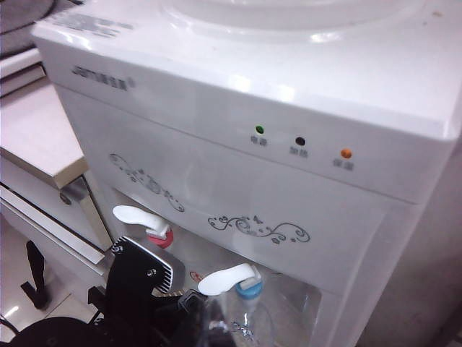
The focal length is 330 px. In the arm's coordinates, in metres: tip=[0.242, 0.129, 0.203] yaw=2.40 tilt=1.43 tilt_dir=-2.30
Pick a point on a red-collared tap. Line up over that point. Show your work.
Red-collared tap: at (155, 237)
Where the gripper would land: (204, 300)
Gap right in the picture ≈ -0.088 m
Gap up in the picture ≈ 0.161 m
Picture right, in the arm's axes = (cos(yaw), sin(yaw)) = (cos(2.40), sin(2.40)) = (-0.737, 0.675)
Picture up, in the arm's axes = (-sin(yaw), cos(yaw)) = (-0.675, -0.737)
Move = gap right × picture right + gap up × picture up = -0.088 × (-0.737, 0.675) + 0.161 × (-0.675, -0.737) = (-0.044, -0.178) m
Goal = tip + move = (0.242, 0.129) + (-0.044, -0.178) = (0.198, -0.049) m
Distance to move = √((-0.044)² + (-0.178)²) = 0.183 m
Lined up to begin with (within 0.02 m)? 0.183 ≥ 0.02, so no
